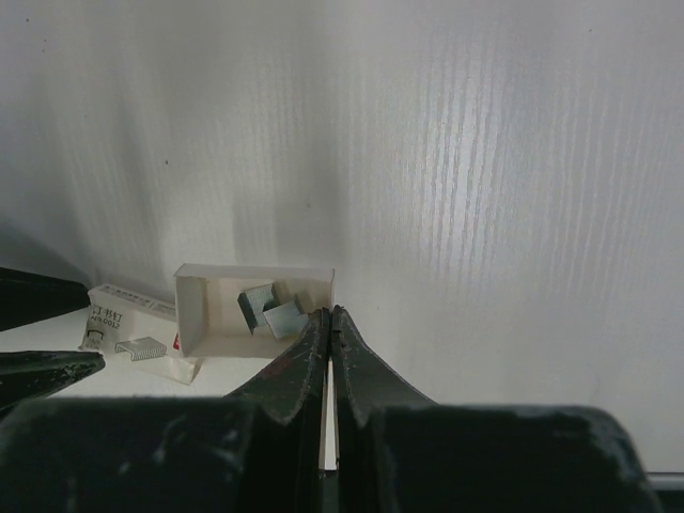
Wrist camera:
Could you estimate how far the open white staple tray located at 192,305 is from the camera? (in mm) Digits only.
143
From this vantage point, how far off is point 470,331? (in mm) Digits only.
197
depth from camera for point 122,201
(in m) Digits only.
0.180
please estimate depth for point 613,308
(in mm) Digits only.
190
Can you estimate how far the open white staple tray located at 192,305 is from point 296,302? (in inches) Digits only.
1.4
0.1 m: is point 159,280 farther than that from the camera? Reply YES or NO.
YES.
